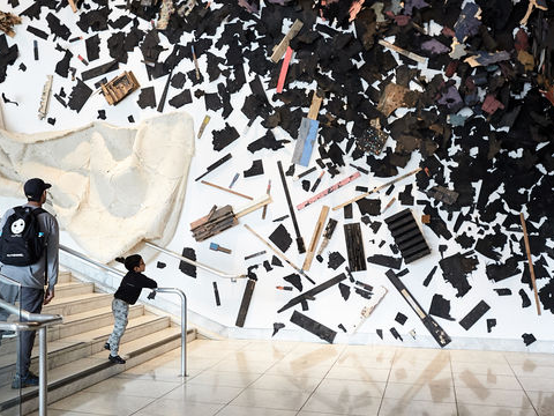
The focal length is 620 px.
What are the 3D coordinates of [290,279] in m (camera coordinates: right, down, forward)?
(0.13, 0.72, 6.32)

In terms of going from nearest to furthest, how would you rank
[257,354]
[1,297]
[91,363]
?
[1,297] → [91,363] → [257,354]

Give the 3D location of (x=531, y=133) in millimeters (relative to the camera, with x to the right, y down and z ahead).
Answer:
(2335, -684, 5804)

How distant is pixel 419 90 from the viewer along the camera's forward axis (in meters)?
6.06

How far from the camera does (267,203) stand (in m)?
6.38

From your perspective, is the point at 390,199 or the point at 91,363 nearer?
the point at 91,363

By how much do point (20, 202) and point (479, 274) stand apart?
16.4ft

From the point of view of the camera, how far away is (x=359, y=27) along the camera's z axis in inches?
243

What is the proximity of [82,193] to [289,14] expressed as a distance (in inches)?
114

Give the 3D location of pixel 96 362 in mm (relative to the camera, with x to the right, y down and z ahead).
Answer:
(-1427, 1217, 4823)

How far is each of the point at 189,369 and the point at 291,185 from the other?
2.15m

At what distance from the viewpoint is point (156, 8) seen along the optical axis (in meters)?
6.76

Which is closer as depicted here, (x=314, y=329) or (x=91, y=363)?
(x=91, y=363)

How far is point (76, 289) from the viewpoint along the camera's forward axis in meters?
6.35

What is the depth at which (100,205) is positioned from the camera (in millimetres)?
6564

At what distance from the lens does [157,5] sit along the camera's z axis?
676cm

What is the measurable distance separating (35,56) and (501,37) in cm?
504

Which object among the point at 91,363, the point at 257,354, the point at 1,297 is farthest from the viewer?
the point at 257,354

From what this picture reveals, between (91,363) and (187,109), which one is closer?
(91,363)

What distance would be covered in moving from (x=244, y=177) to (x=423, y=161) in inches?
71.1

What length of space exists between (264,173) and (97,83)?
87.0 inches

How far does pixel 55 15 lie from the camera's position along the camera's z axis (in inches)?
277

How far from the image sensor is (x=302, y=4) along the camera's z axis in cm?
631
